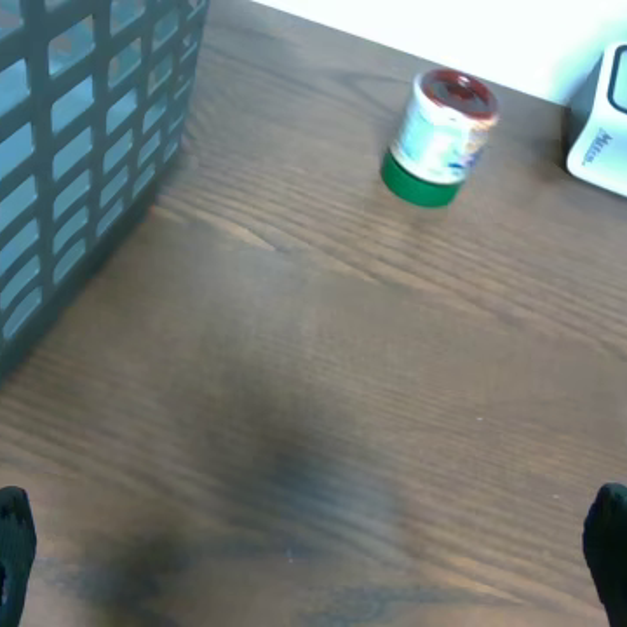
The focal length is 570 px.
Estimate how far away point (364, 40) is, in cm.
58.2
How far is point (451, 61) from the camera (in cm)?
59.6
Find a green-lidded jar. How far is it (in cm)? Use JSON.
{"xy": [434, 150], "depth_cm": 40.8}
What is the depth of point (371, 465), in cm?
30.3
